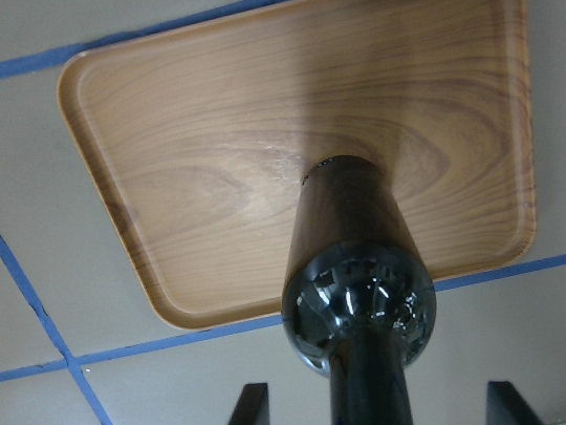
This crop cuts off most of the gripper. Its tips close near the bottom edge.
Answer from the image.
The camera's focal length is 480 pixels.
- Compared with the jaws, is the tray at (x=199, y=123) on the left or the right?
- Left.
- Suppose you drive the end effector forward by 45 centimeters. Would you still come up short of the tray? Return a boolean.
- False
